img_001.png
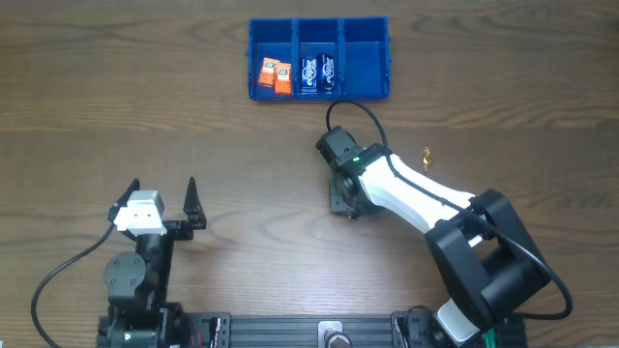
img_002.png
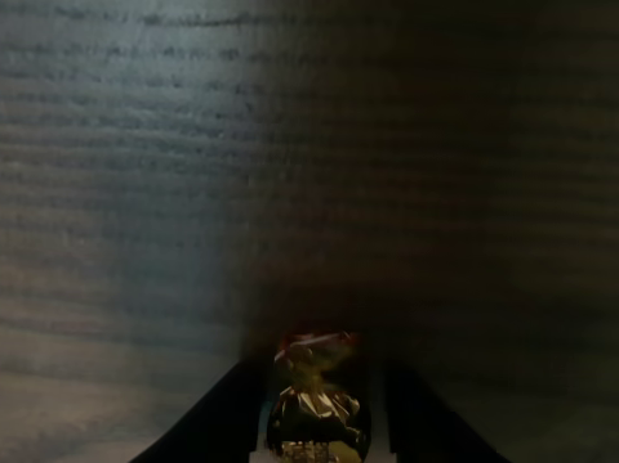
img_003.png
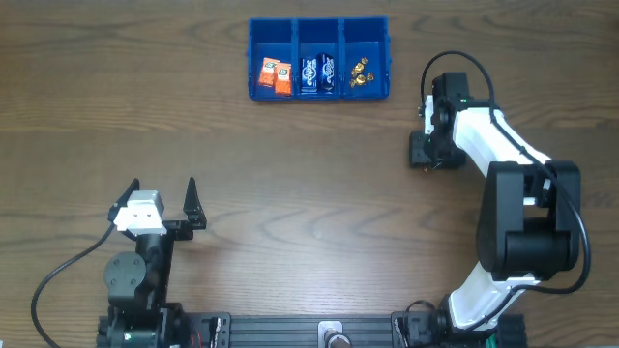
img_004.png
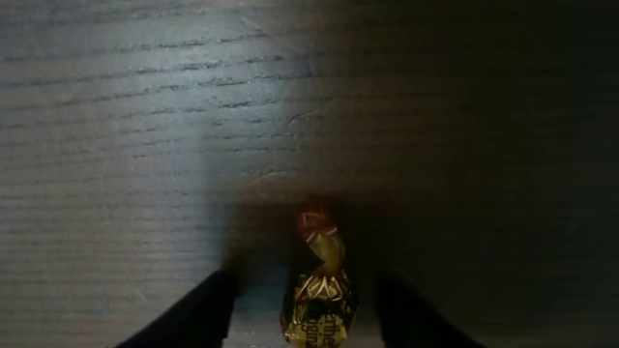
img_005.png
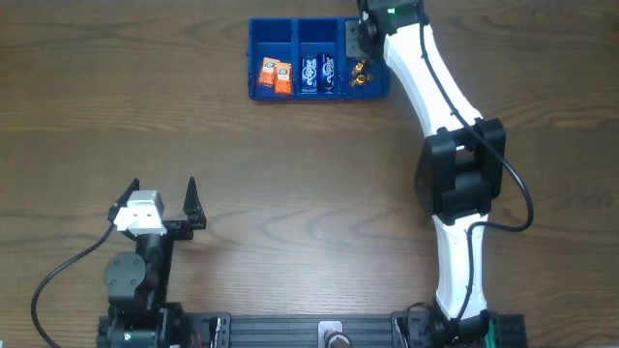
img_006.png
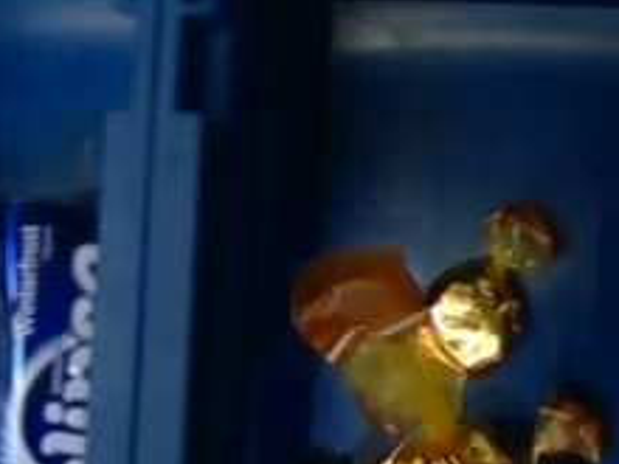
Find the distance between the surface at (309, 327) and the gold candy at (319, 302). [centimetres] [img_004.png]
0.8 centimetres.
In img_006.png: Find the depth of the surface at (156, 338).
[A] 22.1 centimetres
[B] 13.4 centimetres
B
